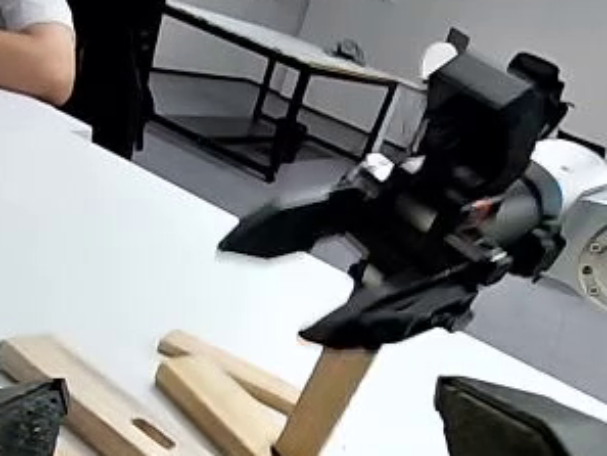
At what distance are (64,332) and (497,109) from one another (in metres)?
0.298

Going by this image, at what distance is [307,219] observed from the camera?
26.6 cm

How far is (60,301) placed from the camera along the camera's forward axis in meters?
0.432

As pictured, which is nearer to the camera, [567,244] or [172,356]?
[567,244]

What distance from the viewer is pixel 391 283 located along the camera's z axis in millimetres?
252

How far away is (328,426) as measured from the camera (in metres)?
0.321

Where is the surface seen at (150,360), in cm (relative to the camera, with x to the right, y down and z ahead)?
(-10.4, 8.9, 40.6)

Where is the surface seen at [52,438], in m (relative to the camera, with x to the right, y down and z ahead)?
(-0.037, 0.031, 0.085)

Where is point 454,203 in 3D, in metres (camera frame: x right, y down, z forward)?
(0.059, -0.008, 0.260)

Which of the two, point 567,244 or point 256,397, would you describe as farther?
point 256,397

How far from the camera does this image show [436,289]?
0.250 metres

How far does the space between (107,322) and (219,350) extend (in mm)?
85

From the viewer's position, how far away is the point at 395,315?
9.54 inches

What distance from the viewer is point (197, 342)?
0.430 m

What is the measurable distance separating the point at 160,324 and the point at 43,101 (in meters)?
0.587

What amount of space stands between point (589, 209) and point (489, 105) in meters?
0.099

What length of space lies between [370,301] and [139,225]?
420 mm

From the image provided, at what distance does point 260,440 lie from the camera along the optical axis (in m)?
0.343

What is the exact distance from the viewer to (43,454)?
0.081m

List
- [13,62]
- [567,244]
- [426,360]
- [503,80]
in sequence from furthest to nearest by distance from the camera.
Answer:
[13,62], [426,360], [567,244], [503,80]

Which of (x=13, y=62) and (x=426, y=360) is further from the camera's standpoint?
(x=13, y=62)

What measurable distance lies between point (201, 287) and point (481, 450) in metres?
0.473

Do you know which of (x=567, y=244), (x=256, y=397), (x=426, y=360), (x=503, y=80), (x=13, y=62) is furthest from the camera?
(x=13, y=62)
